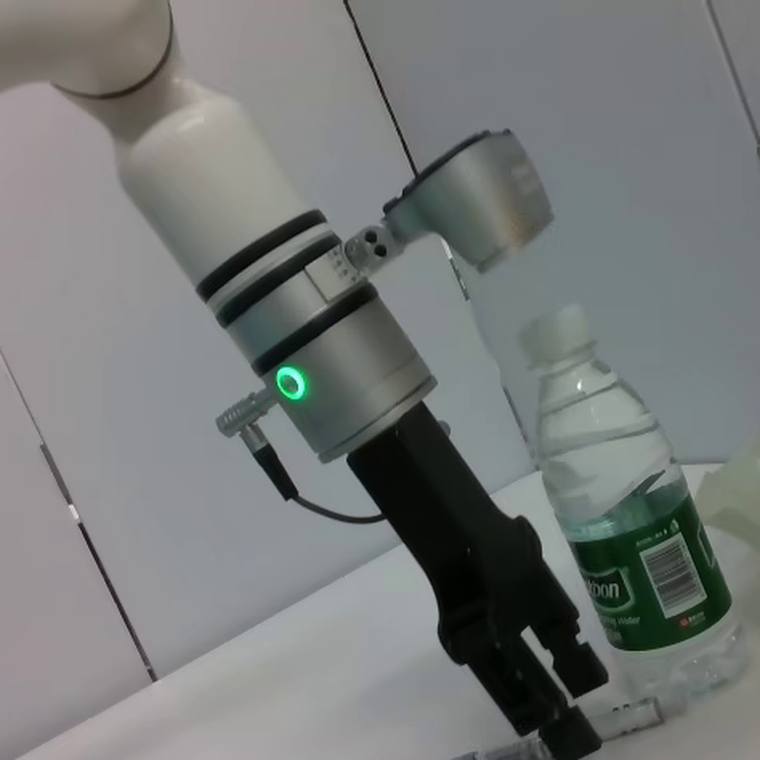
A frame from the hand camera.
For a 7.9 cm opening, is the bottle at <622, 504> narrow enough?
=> Yep
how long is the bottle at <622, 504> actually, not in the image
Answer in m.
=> 0.175
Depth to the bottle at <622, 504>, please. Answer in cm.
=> 40.7
